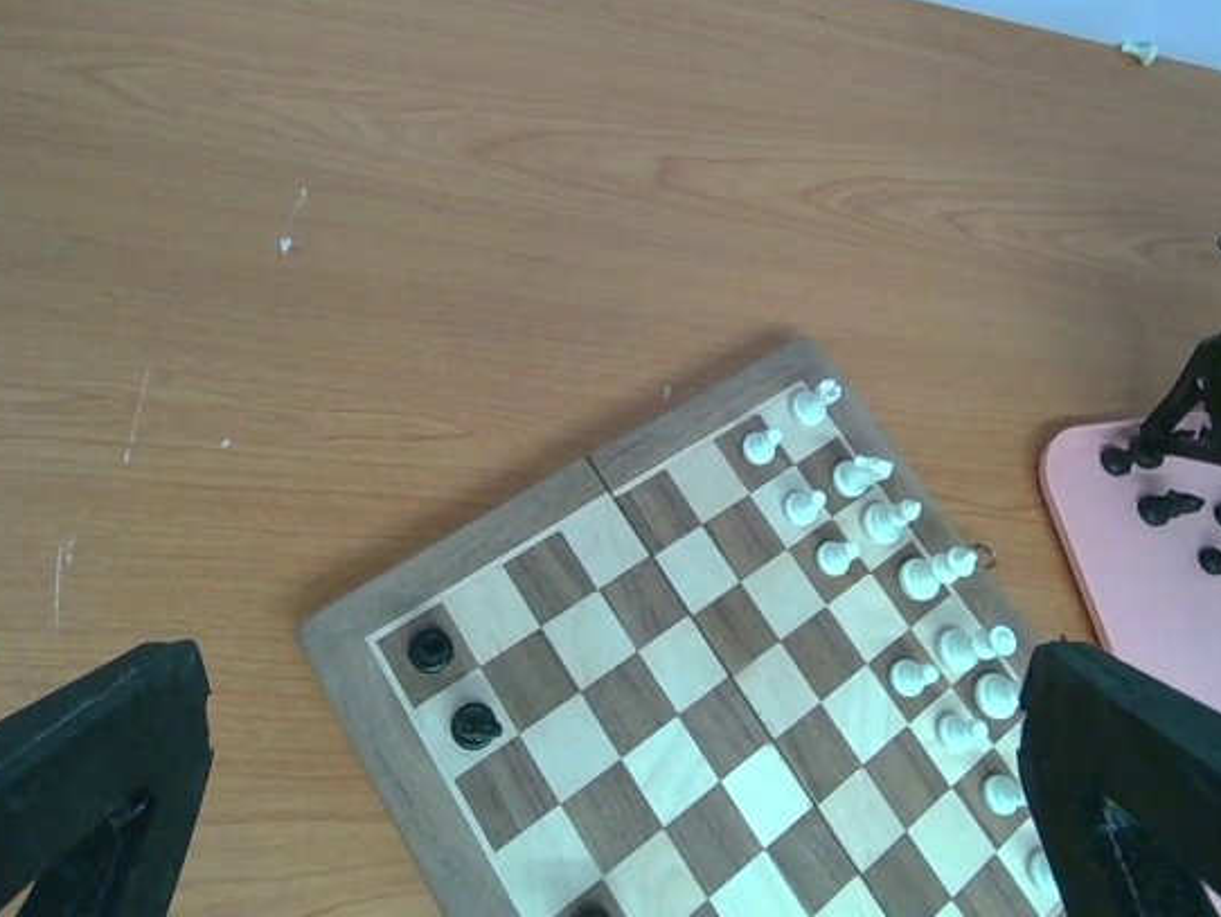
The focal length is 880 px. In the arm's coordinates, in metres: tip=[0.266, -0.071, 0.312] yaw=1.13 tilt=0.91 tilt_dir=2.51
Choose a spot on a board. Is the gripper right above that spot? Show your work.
Board: at (710, 753)
Where the gripper would land: (441, 779)
Offset right in the picture ≈ 0.109 m
Offset up in the picture ≈ 0.011 m
Picture right, in the arm's axes = (cos(yaw), sin(yaw)) = (cos(1.13), sin(1.13)) = (0.427, 0.904)
Picture up, in the arm's axes = (-sin(yaw), cos(yaw)) = (-0.904, 0.427)
Move = offset right × picture right + offset up × picture up = 0.109 × (0.427, 0.904) + 0.011 × (-0.904, 0.427) = (0.037, 0.103) m
Target = tip + move = (0.266, -0.071) + (0.037, 0.103) = (0.303, 0.032) m
Distance to move = √(0.037² + 0.103²) = 0.109 m
Lined up (within 0.02 m)? 0.109 ≥ 0.02, so no
